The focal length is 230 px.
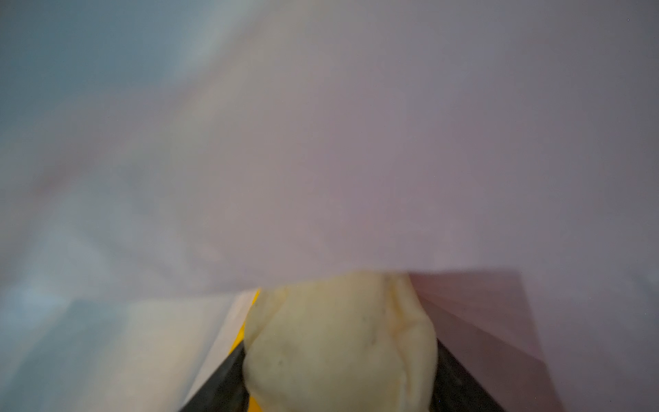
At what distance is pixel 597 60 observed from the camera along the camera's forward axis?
3.59 inches

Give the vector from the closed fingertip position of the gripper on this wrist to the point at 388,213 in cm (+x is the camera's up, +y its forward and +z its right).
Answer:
(5.2, 3.6, 3.1)

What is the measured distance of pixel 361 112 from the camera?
15.4cm

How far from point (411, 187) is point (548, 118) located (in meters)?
0.061

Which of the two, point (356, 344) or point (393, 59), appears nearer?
point (356, 344)

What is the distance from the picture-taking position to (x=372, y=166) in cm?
14.1

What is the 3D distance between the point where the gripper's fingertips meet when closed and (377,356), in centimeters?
3.7

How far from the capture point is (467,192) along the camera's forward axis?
0.357ft

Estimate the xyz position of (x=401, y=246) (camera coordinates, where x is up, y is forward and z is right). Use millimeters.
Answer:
(-15, 122, 35)

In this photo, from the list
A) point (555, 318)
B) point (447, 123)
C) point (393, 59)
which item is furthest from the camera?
point (393, 59)

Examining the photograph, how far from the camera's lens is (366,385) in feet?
0.199

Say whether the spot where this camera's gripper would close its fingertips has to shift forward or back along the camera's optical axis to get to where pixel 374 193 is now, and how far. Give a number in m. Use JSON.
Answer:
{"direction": "forward", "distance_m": 0.043}

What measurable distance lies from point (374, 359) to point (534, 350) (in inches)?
2.72

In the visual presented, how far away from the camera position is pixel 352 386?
0.199 feet

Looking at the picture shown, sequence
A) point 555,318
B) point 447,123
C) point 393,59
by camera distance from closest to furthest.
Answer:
point 555,318 < point 447,123 < point 393,59

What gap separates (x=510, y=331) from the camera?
9.2cm

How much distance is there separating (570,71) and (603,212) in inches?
2.19

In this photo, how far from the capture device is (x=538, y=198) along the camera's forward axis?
3.69 inches

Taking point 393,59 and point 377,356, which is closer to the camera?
point 377,356

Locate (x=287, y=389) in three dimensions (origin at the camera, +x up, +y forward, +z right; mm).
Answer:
(-43, 62, -13)

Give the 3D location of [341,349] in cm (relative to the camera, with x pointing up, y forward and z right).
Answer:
(-3.4, 6.4, 0.2)

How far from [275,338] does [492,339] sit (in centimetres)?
8.7

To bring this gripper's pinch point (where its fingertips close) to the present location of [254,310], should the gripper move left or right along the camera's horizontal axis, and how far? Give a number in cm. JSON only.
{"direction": "left", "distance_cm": 2.5}

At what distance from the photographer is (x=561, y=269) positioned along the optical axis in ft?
0.283

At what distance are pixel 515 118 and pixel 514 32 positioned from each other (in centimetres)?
4.2

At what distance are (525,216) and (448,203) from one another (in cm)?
3.0

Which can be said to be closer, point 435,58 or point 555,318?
point 555,318
